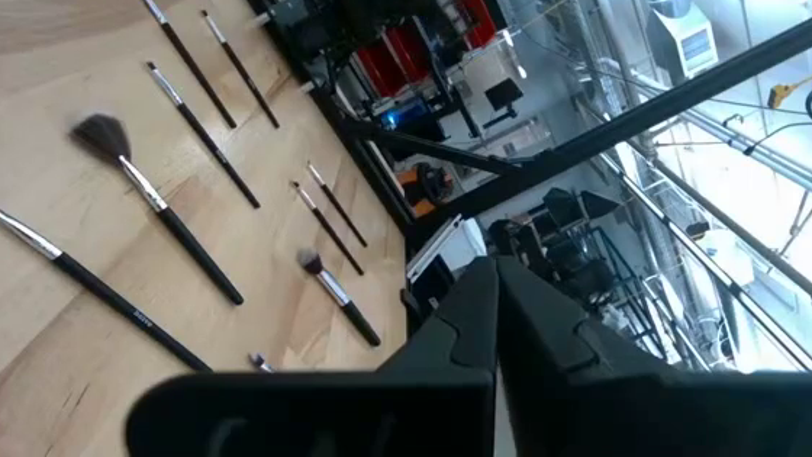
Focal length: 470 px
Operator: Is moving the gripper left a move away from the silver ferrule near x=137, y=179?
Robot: No.
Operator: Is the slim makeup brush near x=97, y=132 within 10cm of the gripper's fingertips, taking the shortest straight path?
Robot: No.
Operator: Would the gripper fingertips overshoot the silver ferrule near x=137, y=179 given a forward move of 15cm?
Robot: No.
